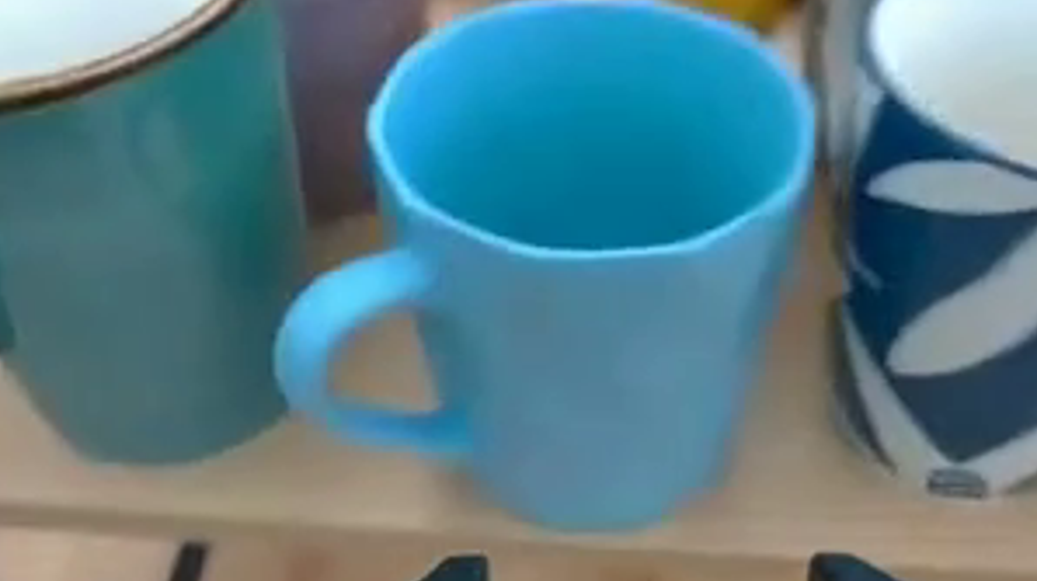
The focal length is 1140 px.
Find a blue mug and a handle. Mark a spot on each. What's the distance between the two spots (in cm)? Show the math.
Blue mug: pixel (589, 120), depth ≈ 28.1 cm
Handle: pixel (381, 287), depth ≈ 22.2 cm
Offset across the image ≈ 6.4 cm
Depth offset = 28.1 - 22.2 = 5.9 cm
Distance = √(offset across the image² + depth offset²) = √(6.4² + 5.9²) = 8.7 cm
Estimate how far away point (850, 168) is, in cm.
24.2
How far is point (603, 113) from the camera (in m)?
0.28
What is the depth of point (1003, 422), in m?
0.25
